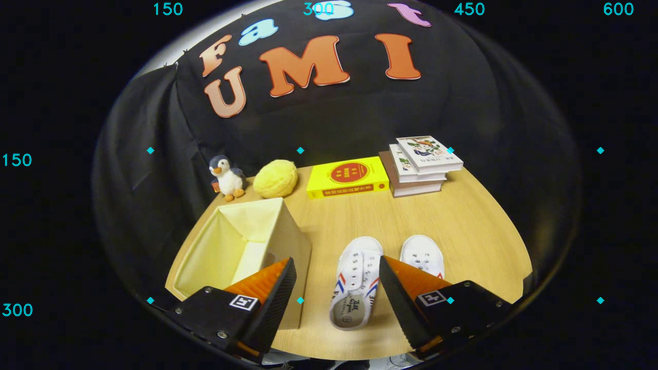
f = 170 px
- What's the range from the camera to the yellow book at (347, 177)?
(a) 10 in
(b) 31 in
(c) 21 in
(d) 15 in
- c
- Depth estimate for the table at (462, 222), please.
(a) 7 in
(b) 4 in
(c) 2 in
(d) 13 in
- d
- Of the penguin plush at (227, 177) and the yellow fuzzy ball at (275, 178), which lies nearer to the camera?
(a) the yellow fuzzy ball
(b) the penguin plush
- a
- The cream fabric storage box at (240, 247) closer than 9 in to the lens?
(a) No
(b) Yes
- a
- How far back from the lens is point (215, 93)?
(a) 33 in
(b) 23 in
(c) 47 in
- b
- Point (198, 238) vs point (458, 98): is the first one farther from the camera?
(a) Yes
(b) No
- b
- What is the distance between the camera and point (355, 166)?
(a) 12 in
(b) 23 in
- b
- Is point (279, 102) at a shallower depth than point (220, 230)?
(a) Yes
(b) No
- b
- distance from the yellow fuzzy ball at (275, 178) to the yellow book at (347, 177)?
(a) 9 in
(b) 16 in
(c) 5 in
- a
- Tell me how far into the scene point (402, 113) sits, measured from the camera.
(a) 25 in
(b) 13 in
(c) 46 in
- a
